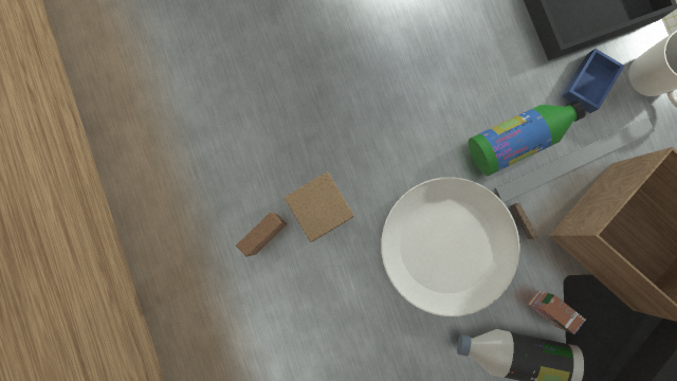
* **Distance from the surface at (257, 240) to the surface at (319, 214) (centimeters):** 9.9cm
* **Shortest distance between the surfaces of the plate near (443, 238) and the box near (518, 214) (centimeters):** 1.3cm
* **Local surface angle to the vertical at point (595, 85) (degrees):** 90°
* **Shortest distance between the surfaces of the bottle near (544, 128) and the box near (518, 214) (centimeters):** 5.9cm
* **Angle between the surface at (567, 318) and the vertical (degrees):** 89°
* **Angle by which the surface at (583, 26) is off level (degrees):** 0°
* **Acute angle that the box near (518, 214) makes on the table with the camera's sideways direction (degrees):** 63°
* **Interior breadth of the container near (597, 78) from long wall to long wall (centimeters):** 4.5cm
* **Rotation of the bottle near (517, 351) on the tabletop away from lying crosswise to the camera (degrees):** 12°
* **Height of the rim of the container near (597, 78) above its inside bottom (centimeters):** 2.5cm
